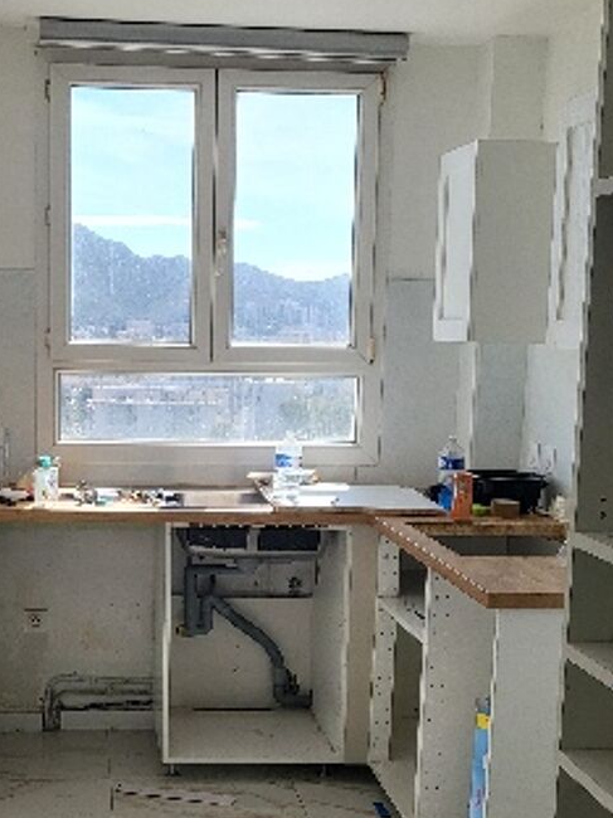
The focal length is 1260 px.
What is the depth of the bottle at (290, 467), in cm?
430.4
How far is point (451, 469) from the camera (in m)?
4.112
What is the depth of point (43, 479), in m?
4.064
